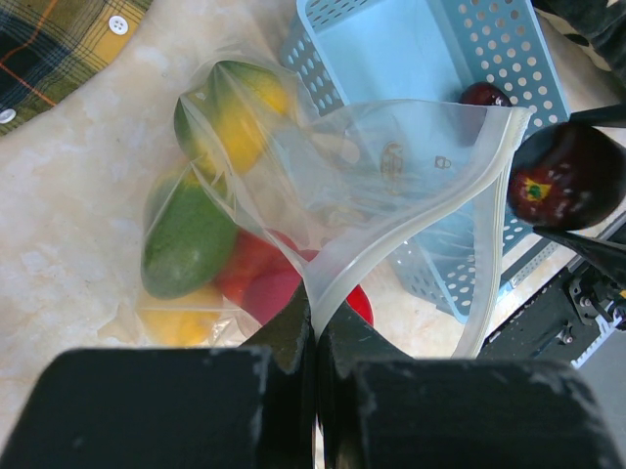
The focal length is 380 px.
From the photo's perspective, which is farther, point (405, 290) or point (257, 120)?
point (405, 290)

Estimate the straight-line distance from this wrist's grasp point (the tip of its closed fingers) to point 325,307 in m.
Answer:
0.041

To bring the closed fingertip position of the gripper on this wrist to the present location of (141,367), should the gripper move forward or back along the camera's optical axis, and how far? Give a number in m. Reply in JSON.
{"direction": "back", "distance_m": 0.115}

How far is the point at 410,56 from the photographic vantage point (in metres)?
0.382

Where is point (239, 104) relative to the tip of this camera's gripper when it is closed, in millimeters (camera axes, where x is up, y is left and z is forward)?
(109, 55, 111)

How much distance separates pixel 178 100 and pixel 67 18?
0.087 m

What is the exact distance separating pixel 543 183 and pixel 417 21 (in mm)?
233

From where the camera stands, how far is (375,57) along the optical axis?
36.8 cm

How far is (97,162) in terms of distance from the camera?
0.949 feet

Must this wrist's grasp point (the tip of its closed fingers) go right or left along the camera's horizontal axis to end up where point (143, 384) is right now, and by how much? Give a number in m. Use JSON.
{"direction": "left", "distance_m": 0.016}

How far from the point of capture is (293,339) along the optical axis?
0.087m

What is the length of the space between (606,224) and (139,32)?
1.952 ft

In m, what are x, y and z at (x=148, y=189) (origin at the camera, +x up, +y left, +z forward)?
(0.037, 0.135, 0.303)

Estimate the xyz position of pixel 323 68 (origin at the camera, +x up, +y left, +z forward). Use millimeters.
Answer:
(119, -4, 272)

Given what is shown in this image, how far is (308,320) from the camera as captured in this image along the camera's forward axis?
10.1cm

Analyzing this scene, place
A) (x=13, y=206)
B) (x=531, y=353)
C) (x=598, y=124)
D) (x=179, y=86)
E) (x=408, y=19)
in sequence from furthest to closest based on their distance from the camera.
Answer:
(x=531, y=353)
(x=408, y=19)
(x=179, y=86)
(x=13, y=206)
(x=598, y=124)

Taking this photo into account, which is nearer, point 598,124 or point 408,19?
point 598,124

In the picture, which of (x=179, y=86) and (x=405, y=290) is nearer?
(x=179, y=86)

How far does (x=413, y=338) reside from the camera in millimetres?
405

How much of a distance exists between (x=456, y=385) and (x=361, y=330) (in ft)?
0.204

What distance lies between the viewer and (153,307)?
30.7 centimetres

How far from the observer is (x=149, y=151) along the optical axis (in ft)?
0.991

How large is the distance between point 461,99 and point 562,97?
0.296 feet

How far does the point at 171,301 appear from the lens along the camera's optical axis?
0.305 meters

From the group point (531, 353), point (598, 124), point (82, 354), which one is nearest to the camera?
point (82, 354)

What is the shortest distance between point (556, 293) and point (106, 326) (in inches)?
19.78

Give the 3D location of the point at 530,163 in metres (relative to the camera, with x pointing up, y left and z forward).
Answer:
(0.047, -0.140, 0.250)
